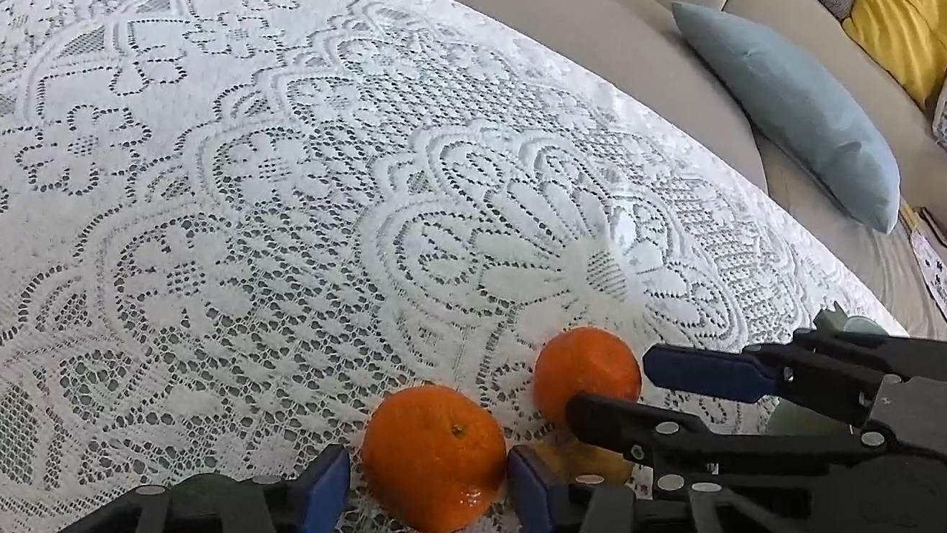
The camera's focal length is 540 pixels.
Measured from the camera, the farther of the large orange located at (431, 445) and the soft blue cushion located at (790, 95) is the soft blue cushion.
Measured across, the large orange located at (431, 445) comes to 4 cm.
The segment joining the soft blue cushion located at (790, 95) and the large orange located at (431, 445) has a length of 75 cm.
